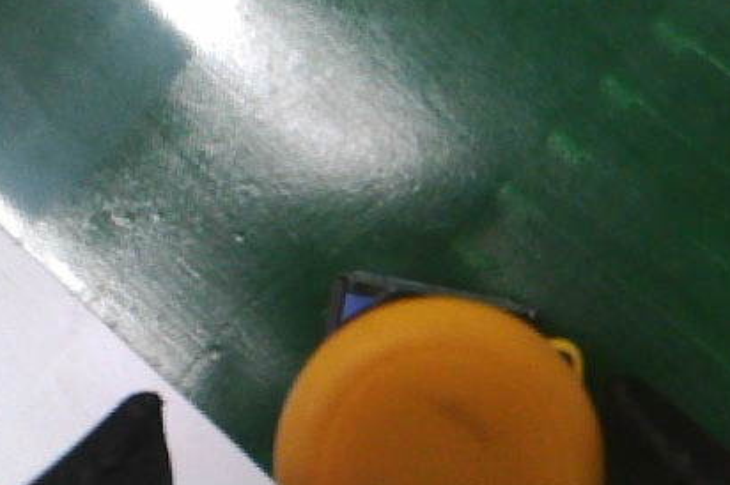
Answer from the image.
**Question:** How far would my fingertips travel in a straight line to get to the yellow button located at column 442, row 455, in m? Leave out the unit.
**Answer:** 0.011

